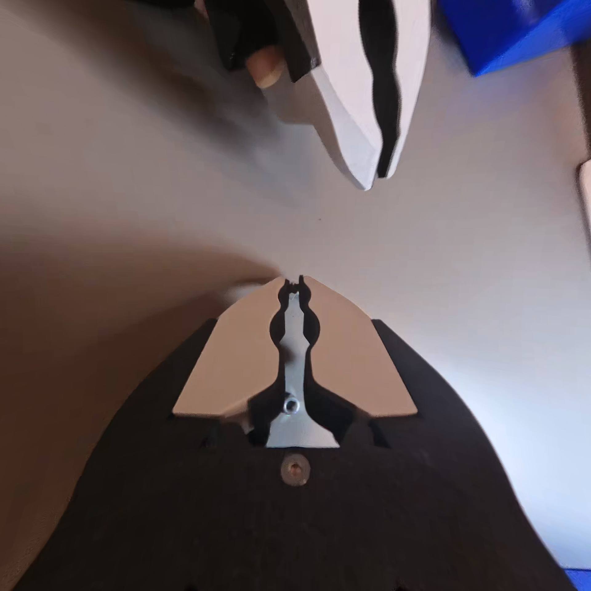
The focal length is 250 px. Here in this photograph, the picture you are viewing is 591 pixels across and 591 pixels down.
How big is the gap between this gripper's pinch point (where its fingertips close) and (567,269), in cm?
29.7

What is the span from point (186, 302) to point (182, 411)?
0.262 feet

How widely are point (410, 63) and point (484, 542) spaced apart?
15.4cm

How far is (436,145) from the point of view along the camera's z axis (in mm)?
211

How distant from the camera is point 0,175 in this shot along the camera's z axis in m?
0.11

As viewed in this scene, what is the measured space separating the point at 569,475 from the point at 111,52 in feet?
1.48

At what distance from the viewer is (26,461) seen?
10.5 centimetres

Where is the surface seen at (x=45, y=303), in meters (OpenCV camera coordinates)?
(-0.115, 0.003, 0.114)

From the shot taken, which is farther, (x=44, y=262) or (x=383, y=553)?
(x=44, y=262)

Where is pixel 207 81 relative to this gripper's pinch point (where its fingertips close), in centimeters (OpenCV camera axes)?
(-5.4, -12.3, 0.8)

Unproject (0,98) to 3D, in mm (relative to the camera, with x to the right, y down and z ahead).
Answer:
(-140, -94, 118)

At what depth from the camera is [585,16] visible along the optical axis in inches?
9.00

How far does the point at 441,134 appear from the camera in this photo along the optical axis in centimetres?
21.5

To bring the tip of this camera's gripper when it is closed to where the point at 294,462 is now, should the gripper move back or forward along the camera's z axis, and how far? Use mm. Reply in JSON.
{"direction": "back", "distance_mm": 93}

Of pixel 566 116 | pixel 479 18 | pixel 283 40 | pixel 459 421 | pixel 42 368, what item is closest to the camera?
pixel 459 421

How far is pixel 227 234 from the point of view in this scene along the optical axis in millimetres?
145

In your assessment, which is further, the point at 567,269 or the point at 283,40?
the point at 567,269

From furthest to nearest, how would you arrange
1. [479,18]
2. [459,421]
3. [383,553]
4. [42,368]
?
[479,18] > [42,368] > [459,421] > [383,553]

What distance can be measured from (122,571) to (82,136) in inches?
6.84

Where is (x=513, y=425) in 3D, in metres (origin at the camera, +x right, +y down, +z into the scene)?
(0.177, 0.105, 0.200)

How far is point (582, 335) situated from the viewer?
9.70 inches

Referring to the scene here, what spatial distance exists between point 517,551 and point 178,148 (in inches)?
7.60

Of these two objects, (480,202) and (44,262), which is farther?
(480,202)

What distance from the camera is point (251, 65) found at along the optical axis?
9.5 centimetres

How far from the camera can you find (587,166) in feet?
0.92

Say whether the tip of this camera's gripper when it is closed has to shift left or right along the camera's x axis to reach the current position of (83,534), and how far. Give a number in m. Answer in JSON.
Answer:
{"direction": "left", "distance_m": 0.037}

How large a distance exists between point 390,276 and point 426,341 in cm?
5.6
